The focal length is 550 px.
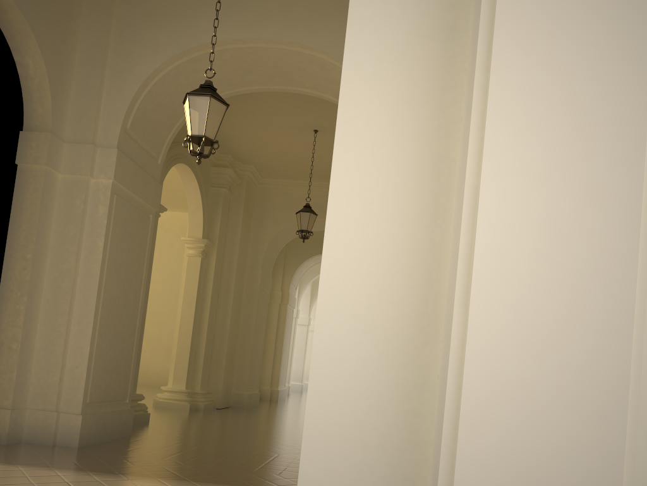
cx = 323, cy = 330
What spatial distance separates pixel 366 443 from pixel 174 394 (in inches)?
472

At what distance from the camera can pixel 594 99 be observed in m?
1.96

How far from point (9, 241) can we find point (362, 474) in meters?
6.62

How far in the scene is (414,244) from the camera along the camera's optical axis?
7.86 ft

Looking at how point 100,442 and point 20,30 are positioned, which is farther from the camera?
point 100,442

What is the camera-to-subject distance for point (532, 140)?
1.98 meters

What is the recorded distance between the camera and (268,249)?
52.9 ft

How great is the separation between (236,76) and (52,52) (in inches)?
99.2

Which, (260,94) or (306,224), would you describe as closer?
(260,94)

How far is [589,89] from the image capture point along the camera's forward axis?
6.45 feet

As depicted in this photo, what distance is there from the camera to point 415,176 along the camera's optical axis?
242 cm

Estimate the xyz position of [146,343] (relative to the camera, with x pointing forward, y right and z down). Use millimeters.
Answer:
(20858, -6681, 447)

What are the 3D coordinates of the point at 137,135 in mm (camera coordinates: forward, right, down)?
(7957, -2676, -2809)

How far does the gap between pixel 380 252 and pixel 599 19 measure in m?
1.15

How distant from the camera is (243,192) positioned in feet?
49.6

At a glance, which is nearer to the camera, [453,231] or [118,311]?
[453,231]

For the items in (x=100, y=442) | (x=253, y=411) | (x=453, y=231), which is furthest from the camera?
(x=253, y=411)

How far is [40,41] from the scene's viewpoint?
6.83 meters

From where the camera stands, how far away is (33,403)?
723 centimetres

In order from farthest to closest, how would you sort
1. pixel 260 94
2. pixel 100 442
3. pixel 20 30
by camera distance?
pixel 260 94 → pixel 100 442 → pixel 20 30

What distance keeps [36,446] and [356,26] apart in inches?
256

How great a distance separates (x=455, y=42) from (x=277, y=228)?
45.1 ft

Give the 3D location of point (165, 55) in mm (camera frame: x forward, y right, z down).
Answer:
(7513, -2149, -3742)
